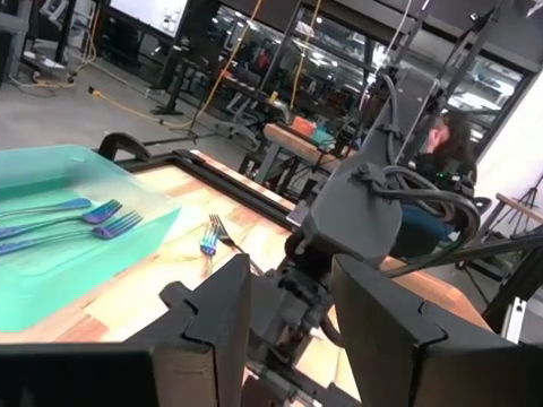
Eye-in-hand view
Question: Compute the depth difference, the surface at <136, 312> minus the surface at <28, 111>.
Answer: -2.27 metres

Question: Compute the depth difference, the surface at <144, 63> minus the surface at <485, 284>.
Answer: 1.05 metres

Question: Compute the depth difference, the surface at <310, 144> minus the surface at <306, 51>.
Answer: -2.01 metres

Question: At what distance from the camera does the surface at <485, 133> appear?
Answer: 4.21 metres

